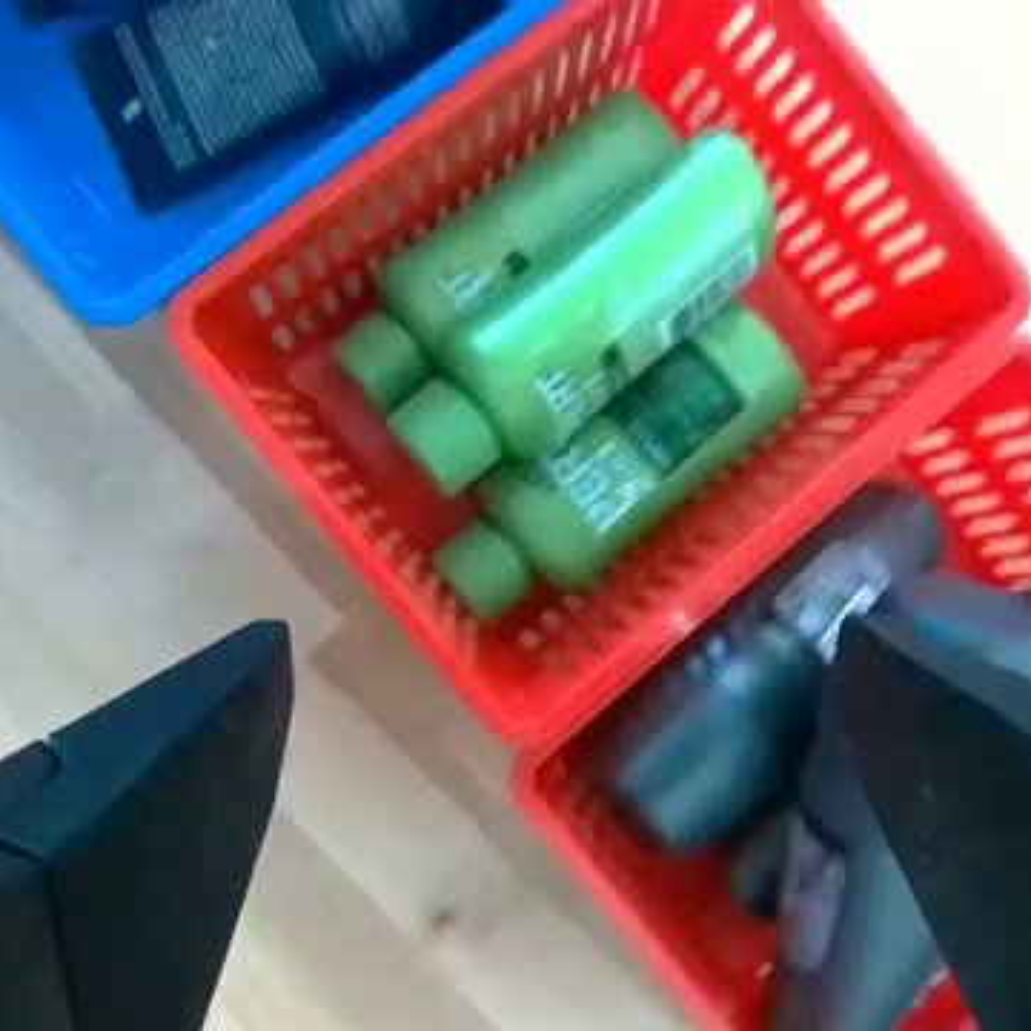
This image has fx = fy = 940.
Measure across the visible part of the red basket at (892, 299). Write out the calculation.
Physical span ≈ 15.2 cm
Edge pixels: (339, 542), (889, 102)
Span in pixels = sqrt((889 - 339)^2 + (542 - 102)^2) = 704 px
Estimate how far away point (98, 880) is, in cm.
6.4
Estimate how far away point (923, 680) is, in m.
0.088
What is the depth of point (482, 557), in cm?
21.7
